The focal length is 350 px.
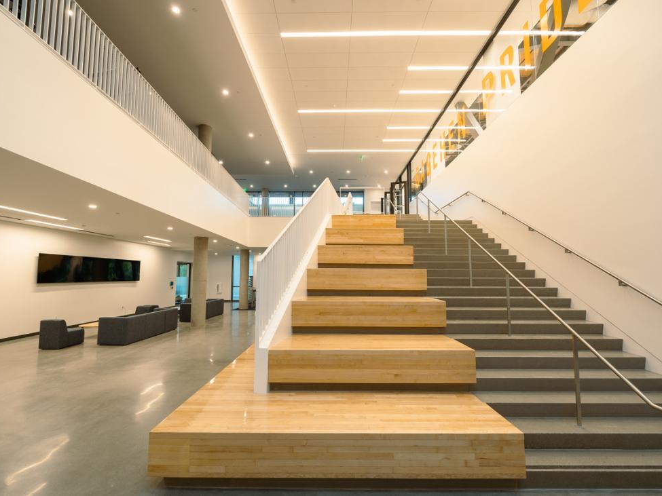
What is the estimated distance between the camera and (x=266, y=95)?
10513mm

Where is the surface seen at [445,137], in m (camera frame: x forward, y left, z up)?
(11.52, -3.75, 3.65)

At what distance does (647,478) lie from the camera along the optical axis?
8.95 feet

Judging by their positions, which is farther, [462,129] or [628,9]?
[462,129]

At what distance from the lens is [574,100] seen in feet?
17.0

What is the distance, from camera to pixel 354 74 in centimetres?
954

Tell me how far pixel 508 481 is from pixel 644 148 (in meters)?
3.87

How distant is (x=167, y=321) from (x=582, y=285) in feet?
33.9

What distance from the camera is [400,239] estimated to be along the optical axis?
7066 millimetres

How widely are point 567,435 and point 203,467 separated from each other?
9.86 feet

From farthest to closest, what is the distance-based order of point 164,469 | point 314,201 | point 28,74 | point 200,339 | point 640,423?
point 200,339 > point 314,201 > point 28,74 > point 640,423 > point 164,469

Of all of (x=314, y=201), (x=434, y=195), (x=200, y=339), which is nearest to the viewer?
(x=314, y=201)

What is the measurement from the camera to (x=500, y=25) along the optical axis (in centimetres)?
791

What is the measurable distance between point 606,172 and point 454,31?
18.0 ft

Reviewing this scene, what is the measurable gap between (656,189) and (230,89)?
30.3 feet

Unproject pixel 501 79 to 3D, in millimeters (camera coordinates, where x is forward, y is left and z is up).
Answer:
(7821, -3798, 3780)

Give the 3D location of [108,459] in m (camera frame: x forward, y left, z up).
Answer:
(3.17, 2.06, -1.95)

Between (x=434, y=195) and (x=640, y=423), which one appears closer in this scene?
(x=640, y=423)

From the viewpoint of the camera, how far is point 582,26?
17.1 ft

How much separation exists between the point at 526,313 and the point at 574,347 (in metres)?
1.92

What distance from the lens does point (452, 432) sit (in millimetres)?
2662

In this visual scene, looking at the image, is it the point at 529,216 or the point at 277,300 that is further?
the point at 529,216

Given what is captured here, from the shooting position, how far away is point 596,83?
4758mm
